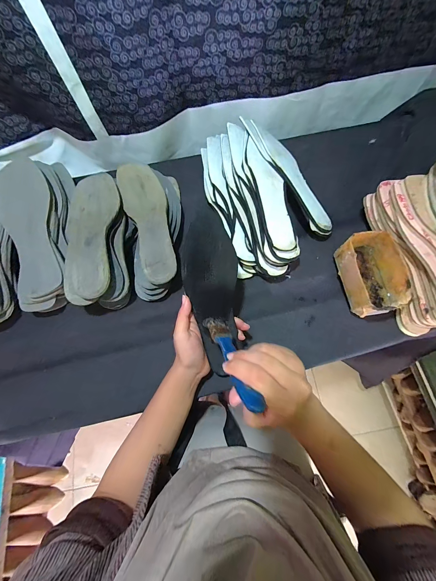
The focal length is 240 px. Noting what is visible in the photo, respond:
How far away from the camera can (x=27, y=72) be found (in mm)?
436

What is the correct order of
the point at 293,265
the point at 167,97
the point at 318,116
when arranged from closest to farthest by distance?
the point at 293,265, the point at 167,97, the point at 318,116

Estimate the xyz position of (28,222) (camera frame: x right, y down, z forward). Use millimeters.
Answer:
(-319, -115, 399)

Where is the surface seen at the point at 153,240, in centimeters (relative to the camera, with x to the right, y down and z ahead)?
(-10.8, -8.4, 39.7)

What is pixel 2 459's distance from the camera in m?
0.597

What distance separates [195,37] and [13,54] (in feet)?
1.098

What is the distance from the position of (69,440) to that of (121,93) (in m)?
1.010

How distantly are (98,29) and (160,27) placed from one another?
4.41 inches

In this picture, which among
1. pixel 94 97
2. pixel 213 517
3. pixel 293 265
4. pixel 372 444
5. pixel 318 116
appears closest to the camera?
pixel 213 517

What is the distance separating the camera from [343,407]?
122.6cm

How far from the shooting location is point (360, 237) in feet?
1.280

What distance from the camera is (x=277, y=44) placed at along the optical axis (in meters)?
0.515

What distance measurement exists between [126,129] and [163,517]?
2.332 feet

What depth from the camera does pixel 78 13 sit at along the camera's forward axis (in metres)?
0.393

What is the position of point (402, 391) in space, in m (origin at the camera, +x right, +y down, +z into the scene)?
(0.660, 0.359, 0.846)

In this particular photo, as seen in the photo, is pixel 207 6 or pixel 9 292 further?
pixel 207 6

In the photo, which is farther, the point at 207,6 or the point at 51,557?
the point at 207,6

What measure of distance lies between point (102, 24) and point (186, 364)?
58.7cm

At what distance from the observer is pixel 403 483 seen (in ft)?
3.522

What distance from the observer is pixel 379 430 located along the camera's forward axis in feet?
3.810

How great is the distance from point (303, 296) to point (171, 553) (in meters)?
0.355

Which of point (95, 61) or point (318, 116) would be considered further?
point (318, 116)

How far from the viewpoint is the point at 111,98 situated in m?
0.505
